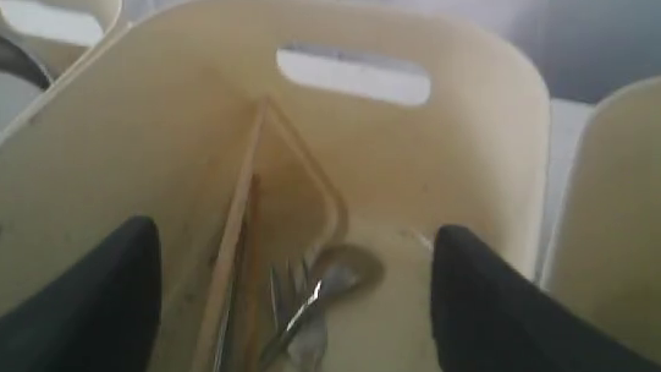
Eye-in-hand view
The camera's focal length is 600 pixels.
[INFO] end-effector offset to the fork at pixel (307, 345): Right: 0.7 centimeters / down: 13.4 centimeters / forward: 12.4 centimeters.
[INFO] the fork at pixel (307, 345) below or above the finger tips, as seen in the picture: Below.
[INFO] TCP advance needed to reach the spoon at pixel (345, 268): 15.9 centimeters.
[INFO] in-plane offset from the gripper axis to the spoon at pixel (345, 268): Right: 2.7 centimeters / down: 11.7 centimeters.
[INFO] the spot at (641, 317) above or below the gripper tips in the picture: Below.
